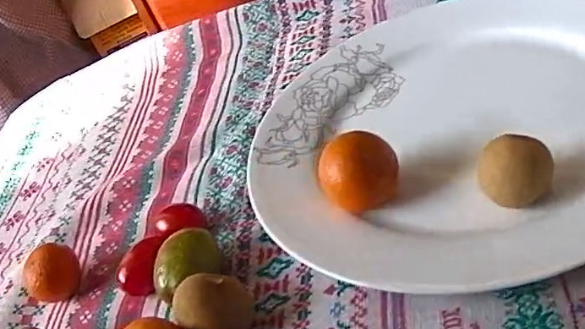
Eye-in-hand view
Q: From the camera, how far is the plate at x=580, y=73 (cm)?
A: 26.8 cm
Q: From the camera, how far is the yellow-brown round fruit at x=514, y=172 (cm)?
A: 21.0 cm
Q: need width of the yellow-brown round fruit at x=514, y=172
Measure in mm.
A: 27 mm
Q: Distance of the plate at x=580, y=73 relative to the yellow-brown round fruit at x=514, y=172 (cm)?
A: 9.3 cm
